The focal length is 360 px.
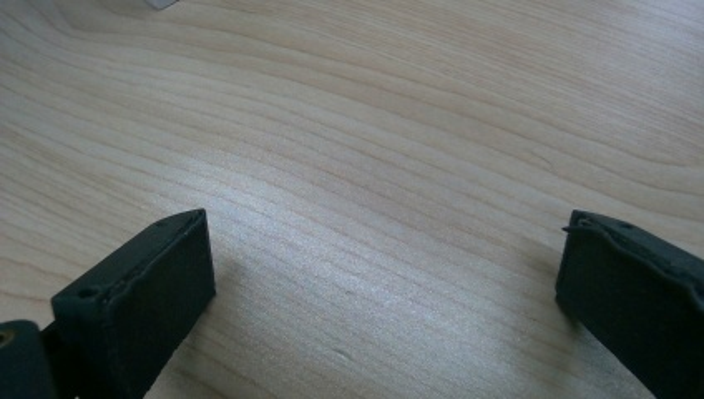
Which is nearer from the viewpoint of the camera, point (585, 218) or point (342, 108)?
point (585, 218)

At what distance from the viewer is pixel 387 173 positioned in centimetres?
11.3

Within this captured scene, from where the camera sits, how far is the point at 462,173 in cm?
11.2

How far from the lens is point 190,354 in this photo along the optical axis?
90 millimetres

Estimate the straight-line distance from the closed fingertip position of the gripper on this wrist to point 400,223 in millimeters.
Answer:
9

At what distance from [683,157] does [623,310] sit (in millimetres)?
83

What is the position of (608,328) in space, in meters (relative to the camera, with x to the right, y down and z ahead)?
(0.049, 0.024, 0.068)

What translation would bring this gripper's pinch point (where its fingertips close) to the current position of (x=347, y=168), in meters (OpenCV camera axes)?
(-0.010, -0.016, 0.001)

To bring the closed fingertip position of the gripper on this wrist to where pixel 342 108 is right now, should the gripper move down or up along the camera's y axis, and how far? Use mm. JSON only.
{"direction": "up", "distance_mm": 38}

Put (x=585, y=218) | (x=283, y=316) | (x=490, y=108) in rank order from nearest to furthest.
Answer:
(x=585, y=218) < (x=283, y=316) < (x=490, y=108)

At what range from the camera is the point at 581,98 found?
0.410 ft

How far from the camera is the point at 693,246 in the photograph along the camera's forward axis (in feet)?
0.331

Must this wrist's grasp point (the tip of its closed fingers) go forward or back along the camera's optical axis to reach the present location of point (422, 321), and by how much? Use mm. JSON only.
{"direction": "back", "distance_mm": 19}

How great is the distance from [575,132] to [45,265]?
6.55 inches

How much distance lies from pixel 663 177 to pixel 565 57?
0.054 meters

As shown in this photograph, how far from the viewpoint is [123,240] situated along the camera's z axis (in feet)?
0.340

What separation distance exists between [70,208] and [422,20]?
0.140 m

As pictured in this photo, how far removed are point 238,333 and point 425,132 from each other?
0.082m

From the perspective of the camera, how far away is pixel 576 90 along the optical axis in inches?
4.99

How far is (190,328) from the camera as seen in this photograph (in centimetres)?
7.6

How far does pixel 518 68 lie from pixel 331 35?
0.235 feet

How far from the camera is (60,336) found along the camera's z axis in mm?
54

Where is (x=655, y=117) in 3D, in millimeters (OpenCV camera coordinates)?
(103, -28, 121)

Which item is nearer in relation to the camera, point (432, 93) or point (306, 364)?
point (306, 364)

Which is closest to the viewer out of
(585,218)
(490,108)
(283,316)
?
(585,218)

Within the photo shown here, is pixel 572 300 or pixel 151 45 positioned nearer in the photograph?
pixel 572 300

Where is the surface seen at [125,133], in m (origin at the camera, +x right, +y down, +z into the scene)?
(-0.076, -0.022, 0.121)
